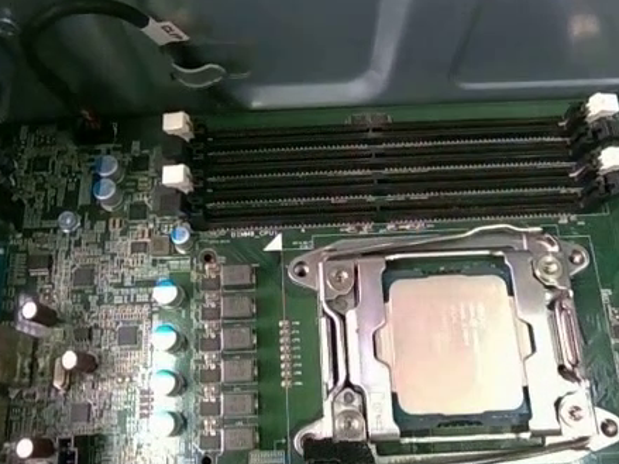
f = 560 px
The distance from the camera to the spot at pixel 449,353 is 17 centimeters.
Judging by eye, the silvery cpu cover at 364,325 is 18 centimeters from the camera.
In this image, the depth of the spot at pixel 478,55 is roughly 19 centimeters.
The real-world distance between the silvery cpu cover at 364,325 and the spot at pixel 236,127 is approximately 9 centimeters.
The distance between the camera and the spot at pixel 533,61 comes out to 19 centimeters.
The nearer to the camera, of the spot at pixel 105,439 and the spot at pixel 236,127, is the spot at pixel 105,439.
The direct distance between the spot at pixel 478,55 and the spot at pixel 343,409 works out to 13 centimeters.
